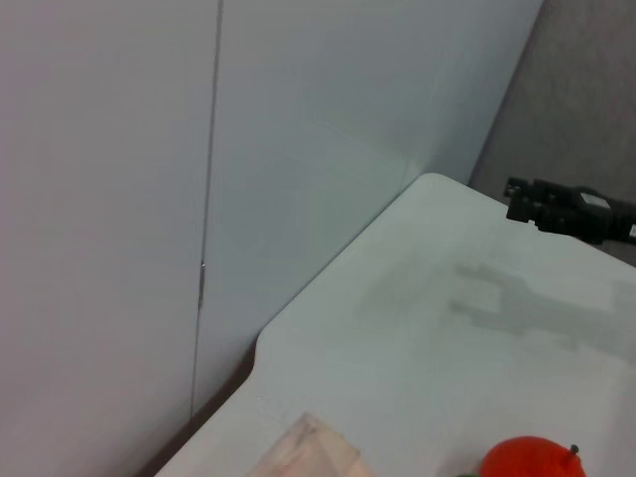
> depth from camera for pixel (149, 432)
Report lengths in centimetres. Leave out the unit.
50.1
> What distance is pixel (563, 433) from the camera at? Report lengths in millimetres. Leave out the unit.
576
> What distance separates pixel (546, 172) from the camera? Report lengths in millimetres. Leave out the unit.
1110
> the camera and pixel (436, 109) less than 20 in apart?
nope
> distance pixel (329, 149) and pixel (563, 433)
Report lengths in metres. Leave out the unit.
0.320
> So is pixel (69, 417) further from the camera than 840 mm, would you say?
nope
